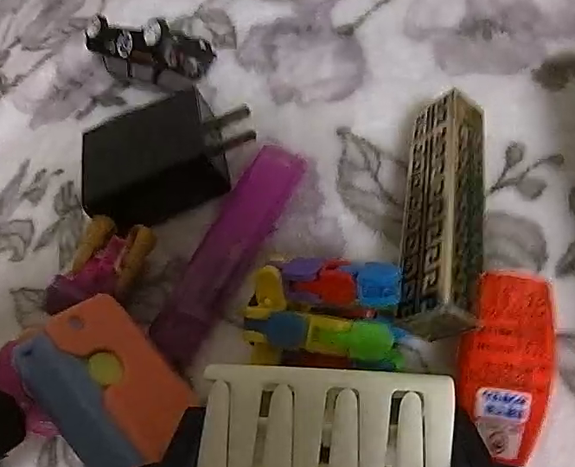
Query: Camera-to-point (x=366, y=394) range? Report lengths in centimeters. Format: JSON
Result: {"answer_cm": 10.0}
Query: Note to self: check how much farther the toy car seen at (x=151, y=45) is from the camera than the patterned block seen at (x=445, y=220). Report lengths in centimeters. Format: JSON
Result: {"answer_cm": 7.4}
Query: What's the range from the camera to the cream hair clip seen at (x=324, y=446)? Report lengths in centimeters. Format: JSON
Result: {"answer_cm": 9.8}
Query: Could you check which is nearer to the camera, point (x=101, y=194) or point (x=17, y=20)? Format: JSON
Result: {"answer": "point (x=101, y=194)"}
Query: nearer the camera? point (x=78, y=280) or point (x=28, y=92)
Format: JSON
Result: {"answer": "point (x=78, y=280)"}
Query: If you measured straight from the black charger seen at (x=155, y=160) to the purple bar seen at (x=232, y=252) with a ruler, what would you get? Report lengths in centimeters. Format: JSON
Result: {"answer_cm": 4.3}
